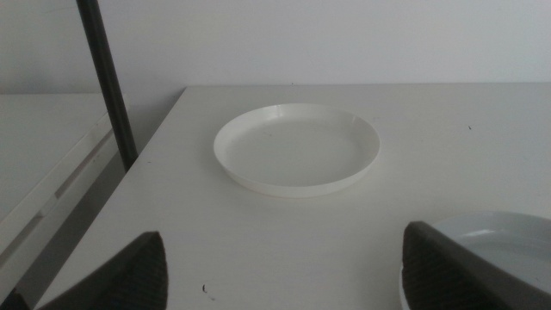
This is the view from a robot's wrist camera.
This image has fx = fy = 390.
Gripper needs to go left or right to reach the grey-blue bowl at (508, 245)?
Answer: right
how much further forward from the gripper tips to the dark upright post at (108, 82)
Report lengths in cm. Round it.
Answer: around 33 centimetres
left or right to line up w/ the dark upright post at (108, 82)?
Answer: left
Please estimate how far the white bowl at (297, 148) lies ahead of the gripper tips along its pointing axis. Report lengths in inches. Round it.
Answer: around 14 inches
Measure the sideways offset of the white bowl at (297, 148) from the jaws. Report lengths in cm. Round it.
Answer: 2 centimetres to the right
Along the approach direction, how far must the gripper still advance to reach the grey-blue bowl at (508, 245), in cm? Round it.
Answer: around 18 centimetres
